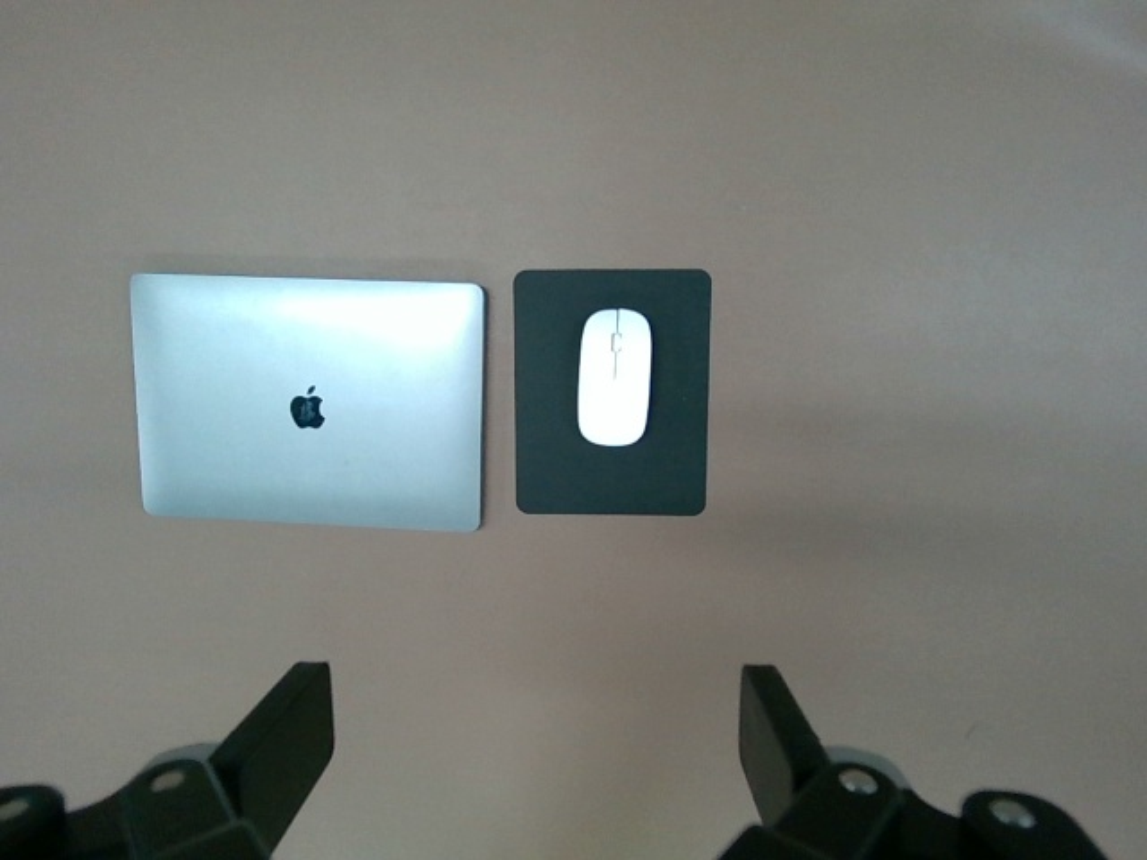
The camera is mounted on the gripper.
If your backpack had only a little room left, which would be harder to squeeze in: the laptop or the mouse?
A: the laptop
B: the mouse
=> A
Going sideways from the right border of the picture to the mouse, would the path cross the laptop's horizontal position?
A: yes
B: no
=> B
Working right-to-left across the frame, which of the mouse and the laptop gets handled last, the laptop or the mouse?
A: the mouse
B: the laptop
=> B
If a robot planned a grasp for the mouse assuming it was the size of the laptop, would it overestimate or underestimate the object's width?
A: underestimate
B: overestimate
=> B
